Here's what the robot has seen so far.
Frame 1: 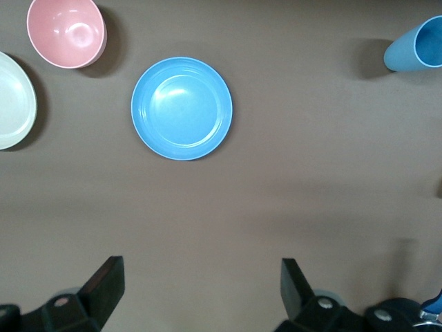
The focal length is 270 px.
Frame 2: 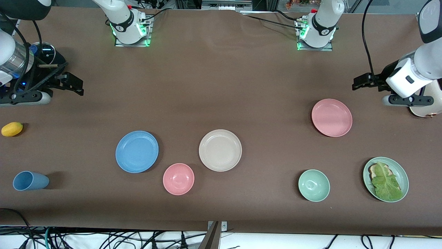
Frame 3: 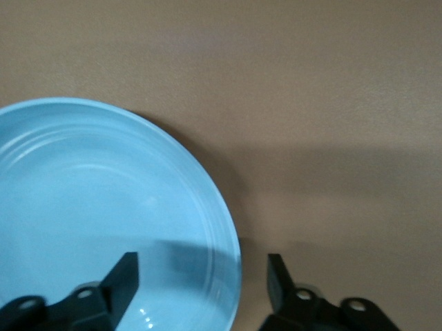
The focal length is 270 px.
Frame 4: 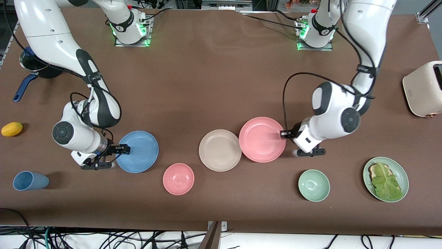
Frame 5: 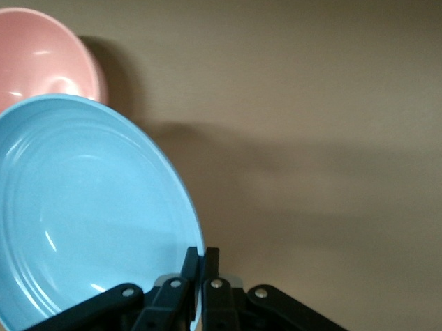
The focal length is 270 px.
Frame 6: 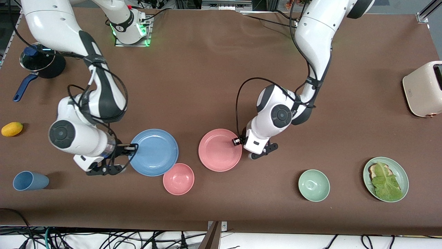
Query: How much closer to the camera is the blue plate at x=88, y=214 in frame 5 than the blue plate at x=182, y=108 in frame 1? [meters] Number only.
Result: 0.339
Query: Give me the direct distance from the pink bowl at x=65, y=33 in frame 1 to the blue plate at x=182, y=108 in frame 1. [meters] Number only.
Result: 0.261
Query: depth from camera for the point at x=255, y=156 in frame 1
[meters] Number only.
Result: 0.561
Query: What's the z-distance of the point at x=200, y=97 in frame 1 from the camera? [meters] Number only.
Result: 0.534
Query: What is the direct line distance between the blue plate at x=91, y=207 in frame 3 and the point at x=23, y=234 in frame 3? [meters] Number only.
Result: 0.051
